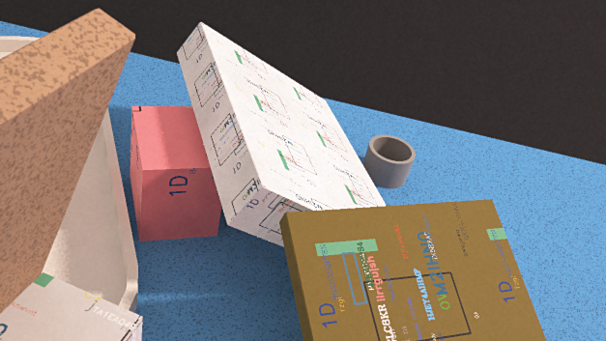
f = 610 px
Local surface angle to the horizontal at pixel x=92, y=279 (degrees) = 0 degrees
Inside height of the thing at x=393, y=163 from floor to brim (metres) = 0.021 m
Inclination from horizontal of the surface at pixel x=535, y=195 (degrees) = 0 degrees
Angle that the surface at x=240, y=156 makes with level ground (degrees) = 59 degrees
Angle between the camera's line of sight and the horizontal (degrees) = 37 degrees
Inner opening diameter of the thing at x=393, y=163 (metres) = 0.030 m
